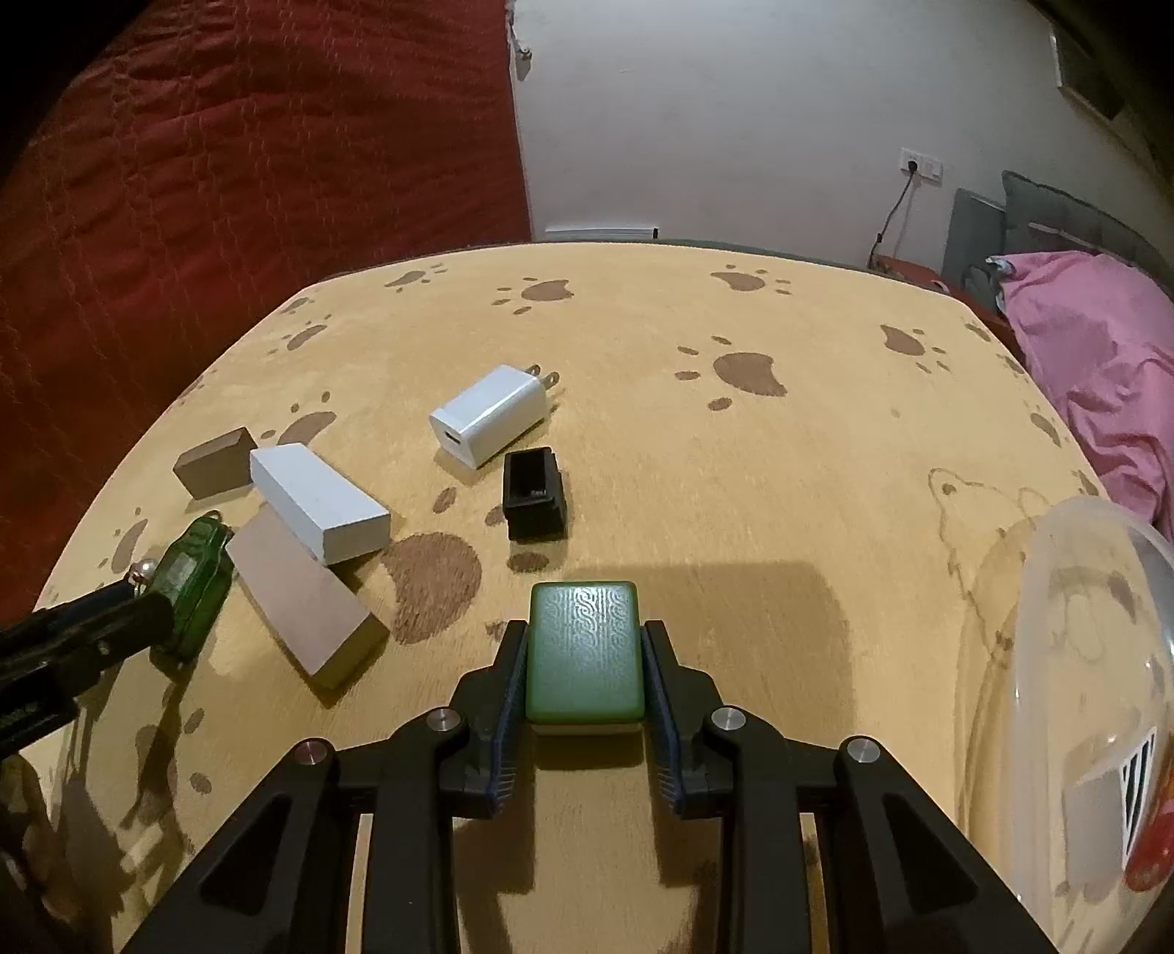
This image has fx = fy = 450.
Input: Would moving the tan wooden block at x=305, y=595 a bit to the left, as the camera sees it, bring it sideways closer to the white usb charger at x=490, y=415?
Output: No.
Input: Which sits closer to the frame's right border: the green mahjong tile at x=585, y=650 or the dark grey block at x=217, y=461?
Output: The green mahjong tile.
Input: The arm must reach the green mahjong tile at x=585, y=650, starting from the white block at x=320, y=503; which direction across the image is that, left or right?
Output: Right.
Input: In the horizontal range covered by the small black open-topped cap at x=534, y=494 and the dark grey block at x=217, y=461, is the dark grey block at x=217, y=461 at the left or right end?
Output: Left.
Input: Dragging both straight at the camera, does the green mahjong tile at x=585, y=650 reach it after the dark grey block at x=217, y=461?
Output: No.
